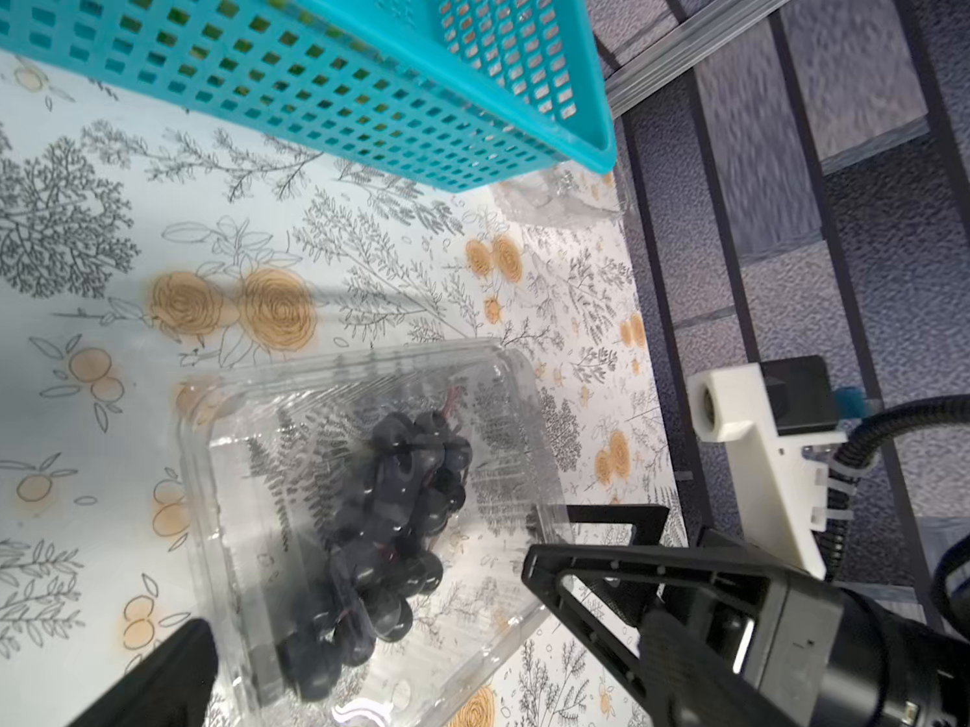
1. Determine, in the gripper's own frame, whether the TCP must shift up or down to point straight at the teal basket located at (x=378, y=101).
It's up in the gripper's frame.
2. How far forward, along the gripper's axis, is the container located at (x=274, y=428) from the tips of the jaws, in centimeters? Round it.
11 cm more.
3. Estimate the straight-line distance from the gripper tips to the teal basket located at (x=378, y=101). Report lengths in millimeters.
Close to 199 mm.
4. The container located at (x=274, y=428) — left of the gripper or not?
Yes
